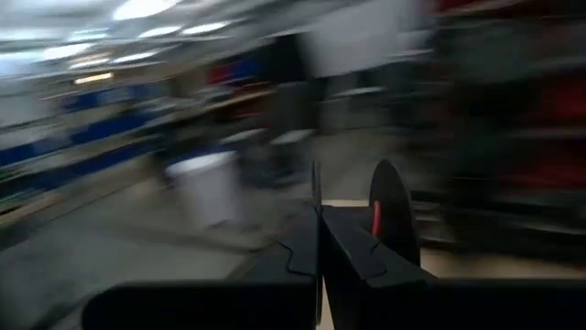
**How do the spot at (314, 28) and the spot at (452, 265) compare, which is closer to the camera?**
The spot at (452, 265), by the look of it.

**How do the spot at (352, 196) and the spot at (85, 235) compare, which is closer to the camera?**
The spot at (352, 196), by the look of it.

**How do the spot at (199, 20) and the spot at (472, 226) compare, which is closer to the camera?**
The spot at (472, 226), by the look of it.

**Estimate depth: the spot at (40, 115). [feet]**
Roughly 13.2 feet from the viewpoint.

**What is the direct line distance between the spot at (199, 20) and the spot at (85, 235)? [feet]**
About 11.6 feet apart.

